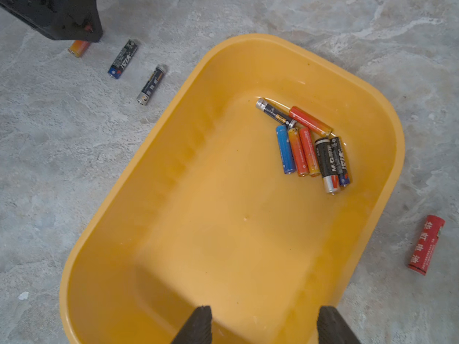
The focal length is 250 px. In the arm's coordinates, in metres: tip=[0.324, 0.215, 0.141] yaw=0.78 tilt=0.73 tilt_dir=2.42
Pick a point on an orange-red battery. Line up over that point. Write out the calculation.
Orange-red battery: at (297, 151)
Where the gripper would land: (273, 278)
Offset right in the image ≈ 0.022 m
Offset up in the image ≈ 0.106 m
Image right, in the arm's axes = (cos(yaw), sin(yaw)) = (cos(0.78), sin(0.78)) = (0.711, 0.703)
Image up, in the arm's axes = (-sin(yaw), cos(yaw)) = (-0.703, 0.711)
Move = offset right × image right + offset up × image up = 0.022 × (0.711, 0.703) + 0.106 × (-0.703, 0.711) = (-0.059, 0.091) m
Target = tip + move = (0.324, 0.215) + (-0.059, 0.091) = (0.265, 0.306) m
Length of the move = √((-0.059)² + 0.091²) = 0.108 m
Lined up to begin with (within 0.02 m)? 0.108 ≥ 0.02, so no
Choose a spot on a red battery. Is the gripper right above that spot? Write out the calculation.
Red battery: at (425, 247)
Where the gripper would land: (273, 278)
Offset right in the image ≈ 0.129 m
Offset up in the image ≈ 0.026 m
Image right, in the arm's axes = (cos(yaw), sin(yaw)) = (cos(0.78), sin(0.78)) = (0.711, 0.703)
Image up, in the arm's axes = (-sin(yaw), cos(yaw)) = (-0.703, 0.711)
Move = offset right × image right + offset up × image up = 0.129 × (0.711, 0.703) + 0.026 × (-0.703, 0.711) = (0.073, 0.109) m
Target = tip + move = (0.324, 0.215) + (0.073, 0.109) = (0.397, 0.324) m
Length of the move = √(0.073² + 0.109²) = 0.131 m
Lined up (within 0.02 m)? 0.131 ≥ 0.02, so no
